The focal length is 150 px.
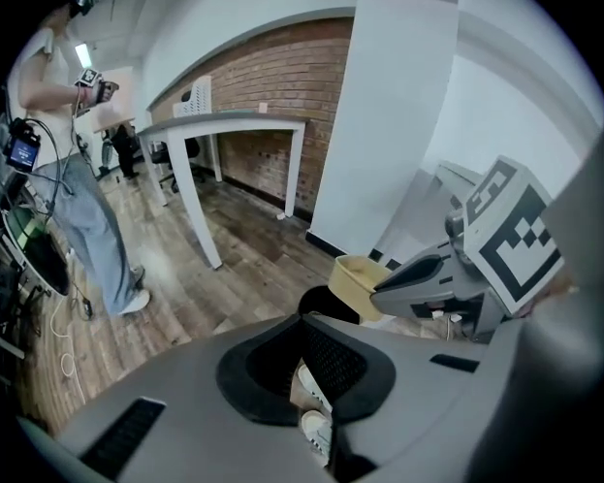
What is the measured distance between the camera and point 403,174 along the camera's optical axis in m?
0.525

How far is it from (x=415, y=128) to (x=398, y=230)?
578mm

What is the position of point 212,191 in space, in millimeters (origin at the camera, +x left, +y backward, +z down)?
(980, -1428, -554)

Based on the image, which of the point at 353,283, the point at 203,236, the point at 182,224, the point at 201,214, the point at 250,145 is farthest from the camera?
the point at 250,145

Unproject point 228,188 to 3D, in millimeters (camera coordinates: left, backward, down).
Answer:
(826, -1498, -598)

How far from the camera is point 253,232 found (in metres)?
1.051

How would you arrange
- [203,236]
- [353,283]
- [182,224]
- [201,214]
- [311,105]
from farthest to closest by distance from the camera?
[182,224] → [311,105] → [203,236] → [201,214] → [353,283]

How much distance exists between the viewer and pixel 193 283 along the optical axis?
0.690 m

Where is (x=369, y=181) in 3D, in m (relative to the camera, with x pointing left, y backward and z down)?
(-0.318, -0.630, -0.279)

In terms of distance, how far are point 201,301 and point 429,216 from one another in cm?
131.8

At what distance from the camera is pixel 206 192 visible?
4.593 ft

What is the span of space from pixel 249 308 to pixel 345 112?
1018 mm

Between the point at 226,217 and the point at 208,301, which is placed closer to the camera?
the point at 208,301

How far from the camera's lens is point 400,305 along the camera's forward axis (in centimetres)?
12.5

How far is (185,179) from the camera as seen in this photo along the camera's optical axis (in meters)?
0.426

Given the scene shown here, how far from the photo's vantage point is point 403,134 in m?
0.441

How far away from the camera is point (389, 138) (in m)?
0.482

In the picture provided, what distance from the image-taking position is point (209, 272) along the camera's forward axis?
0.762m

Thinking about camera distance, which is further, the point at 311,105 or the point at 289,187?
the point at 289,187

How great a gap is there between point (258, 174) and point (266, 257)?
83.4cm

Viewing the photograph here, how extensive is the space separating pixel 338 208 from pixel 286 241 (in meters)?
0.436

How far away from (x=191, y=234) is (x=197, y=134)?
81.1 centimetres

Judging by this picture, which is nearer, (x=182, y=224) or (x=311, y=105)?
(x=311, y=105)
